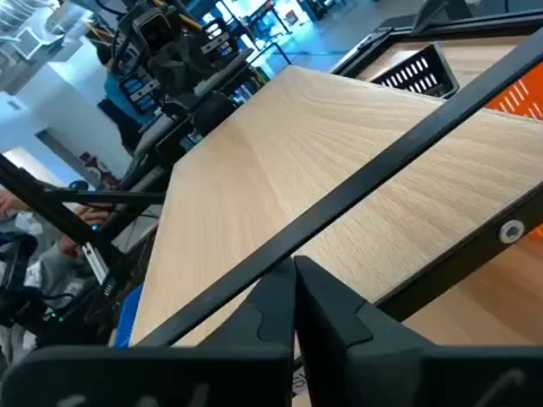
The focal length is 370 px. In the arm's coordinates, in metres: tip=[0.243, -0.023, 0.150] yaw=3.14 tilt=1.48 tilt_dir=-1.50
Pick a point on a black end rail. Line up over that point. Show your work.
Black end rail: at (394, 162)
Spot straight below the gripper: (335, 308)
Error right in the image: about 0.039 m
Error up in the image: about 0.002 m
Image right, in the arm's axes = (cos(yaw), sin(yaw)) = (cos(3.14), sin(3.14)) = (-1.000, 0.002)
Image up, in the arm's axes = (-sin(yaw), cos(yaw)) = (-0.002, -1.000)
Move = error right * image right + error up * image up = 0.039 * (-1.000, 0.002) + 0.002 * (-0.002, -1.000) = (-0.039, -0.002) m
New position = tip + move = (0.243, -0.023) + (-0.039, -0.002) = (0.204, -0.025) m
Distance to move = sqrt((-0.039)^2 + (-0.002)^2) = 0.039 m
Lined up already (within 0.02 m)? 0.039 >= 0.02, so no
